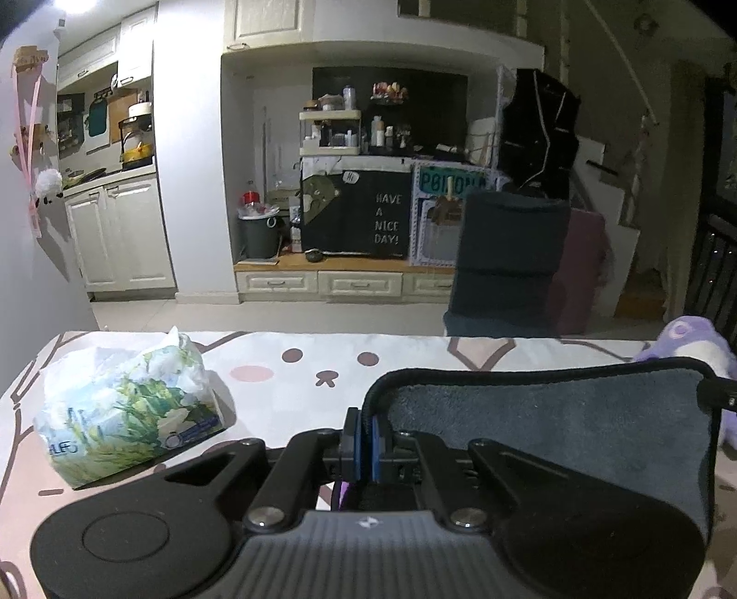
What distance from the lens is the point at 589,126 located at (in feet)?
4.55

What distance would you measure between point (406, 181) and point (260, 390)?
5.478 feet

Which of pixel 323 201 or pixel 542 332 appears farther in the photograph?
pixel 323 201

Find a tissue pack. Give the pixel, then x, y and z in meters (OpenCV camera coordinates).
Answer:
(128, 410), at (-0.191, 0.060, 0.222)

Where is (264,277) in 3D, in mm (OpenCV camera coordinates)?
(-607, -342, 1952)

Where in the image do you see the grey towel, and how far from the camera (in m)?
(552, 423), 0.178 m

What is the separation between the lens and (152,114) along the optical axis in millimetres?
1349

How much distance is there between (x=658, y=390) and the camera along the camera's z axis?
17.9cm

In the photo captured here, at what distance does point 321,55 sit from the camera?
57.00 inches

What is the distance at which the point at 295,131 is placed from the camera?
1.88 metres

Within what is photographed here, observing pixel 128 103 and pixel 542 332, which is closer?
pixel 542 332

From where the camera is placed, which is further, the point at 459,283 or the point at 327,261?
the point at 327,261

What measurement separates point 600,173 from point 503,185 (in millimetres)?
685

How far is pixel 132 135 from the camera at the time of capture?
1595 mm

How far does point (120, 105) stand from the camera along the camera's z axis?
1.57 meters

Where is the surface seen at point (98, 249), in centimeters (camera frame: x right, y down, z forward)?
(-187.5, -60.4, 180.2)

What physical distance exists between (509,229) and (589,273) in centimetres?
110.0

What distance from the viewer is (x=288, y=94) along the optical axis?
5.666 feet

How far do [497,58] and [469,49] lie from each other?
0.520ft

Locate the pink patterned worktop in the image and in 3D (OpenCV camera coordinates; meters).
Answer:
(285, 387), at (-0.085, 0.054, 0.350)
